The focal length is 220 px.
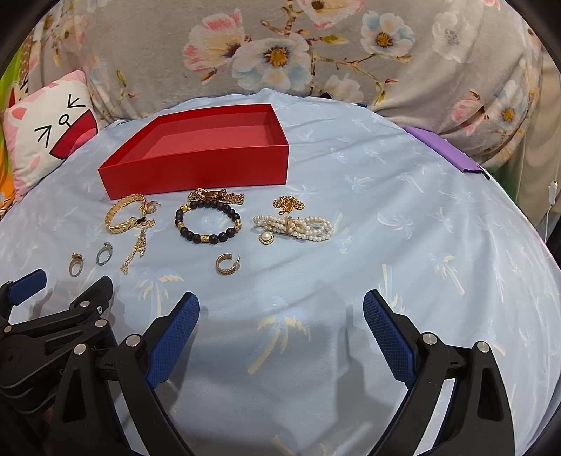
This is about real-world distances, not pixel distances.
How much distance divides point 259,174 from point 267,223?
2.88 inches

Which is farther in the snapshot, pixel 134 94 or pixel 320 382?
pixel 134 94

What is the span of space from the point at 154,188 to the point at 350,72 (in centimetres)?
59.6

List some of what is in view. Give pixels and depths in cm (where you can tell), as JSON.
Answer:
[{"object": "flowered blanket", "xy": [281, 53], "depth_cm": 43.1}, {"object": "pearl bracelet", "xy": [298, 226]}, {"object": "gold hoop earring", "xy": [227, 265]}]

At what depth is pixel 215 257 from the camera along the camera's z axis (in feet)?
0.565

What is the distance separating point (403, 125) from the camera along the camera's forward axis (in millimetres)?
538

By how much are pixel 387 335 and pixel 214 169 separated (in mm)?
220

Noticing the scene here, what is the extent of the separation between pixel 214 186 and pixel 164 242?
0.092m

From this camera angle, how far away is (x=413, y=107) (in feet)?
1.623

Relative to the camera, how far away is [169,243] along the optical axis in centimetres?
17.8

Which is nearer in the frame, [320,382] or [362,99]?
[320,382]

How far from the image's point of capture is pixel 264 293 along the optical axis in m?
0.151

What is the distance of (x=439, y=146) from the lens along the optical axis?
0.461 metres

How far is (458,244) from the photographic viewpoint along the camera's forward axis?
19.3cm

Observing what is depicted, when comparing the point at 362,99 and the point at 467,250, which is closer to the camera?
the point at 467,250

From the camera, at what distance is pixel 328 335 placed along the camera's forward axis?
5.09 inches

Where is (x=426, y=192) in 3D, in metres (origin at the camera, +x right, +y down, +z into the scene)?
(0.218, -0.066, 0.270)

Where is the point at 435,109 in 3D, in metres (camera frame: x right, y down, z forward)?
(0.493, -0.406, 0.478)
